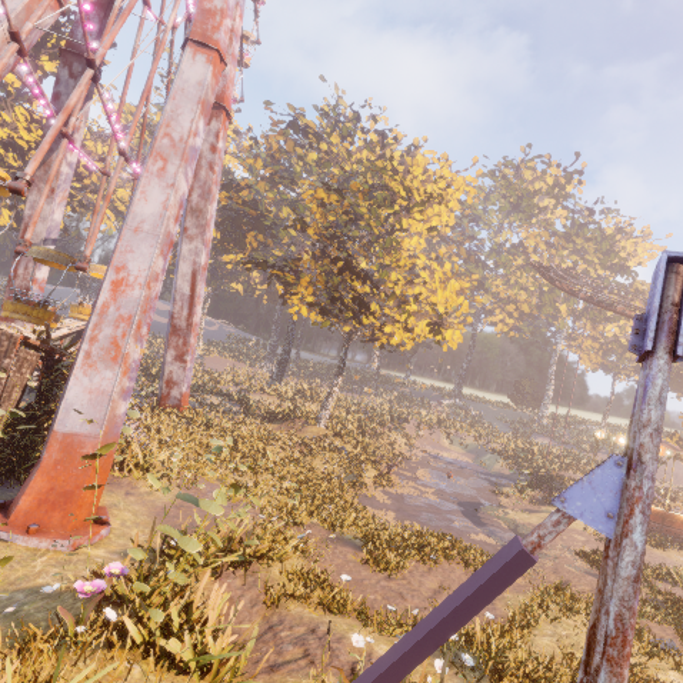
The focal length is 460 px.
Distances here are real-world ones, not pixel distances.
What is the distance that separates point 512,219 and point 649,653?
63782 millimetres

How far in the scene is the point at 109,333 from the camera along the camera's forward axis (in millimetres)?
12543

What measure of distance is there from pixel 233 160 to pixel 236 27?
53.8 metres

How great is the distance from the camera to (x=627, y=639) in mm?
1486

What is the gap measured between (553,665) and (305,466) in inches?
584

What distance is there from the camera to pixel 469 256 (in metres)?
63.3

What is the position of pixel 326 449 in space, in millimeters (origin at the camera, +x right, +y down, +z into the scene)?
(-770, 5913, 25766)

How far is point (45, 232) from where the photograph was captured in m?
22.0

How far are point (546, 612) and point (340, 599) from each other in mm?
5778

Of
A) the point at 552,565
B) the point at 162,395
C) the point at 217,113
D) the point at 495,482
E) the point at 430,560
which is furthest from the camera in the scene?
the point at 495,482

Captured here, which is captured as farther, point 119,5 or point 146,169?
point 119,5

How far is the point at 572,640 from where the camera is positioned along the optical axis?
10.6m

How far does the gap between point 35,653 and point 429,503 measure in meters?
19.6

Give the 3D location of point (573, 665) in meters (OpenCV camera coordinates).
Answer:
(5.00, 6.91, 9.96)

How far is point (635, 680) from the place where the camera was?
9484 millimetres

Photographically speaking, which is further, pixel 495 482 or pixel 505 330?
pixel 505 330

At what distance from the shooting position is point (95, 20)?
19634 millimetres

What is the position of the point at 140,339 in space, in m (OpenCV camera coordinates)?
(-5.58, -0.10, 13.06)

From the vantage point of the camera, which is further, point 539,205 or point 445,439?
point 539,205

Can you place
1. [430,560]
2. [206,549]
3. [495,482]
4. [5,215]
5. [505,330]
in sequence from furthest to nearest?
[505,330]
[5,215]
[495,482]
[430,560]
[206,549]

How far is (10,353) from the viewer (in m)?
11.8

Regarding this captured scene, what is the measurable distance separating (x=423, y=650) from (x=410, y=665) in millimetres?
94

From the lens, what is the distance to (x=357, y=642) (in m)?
8.22
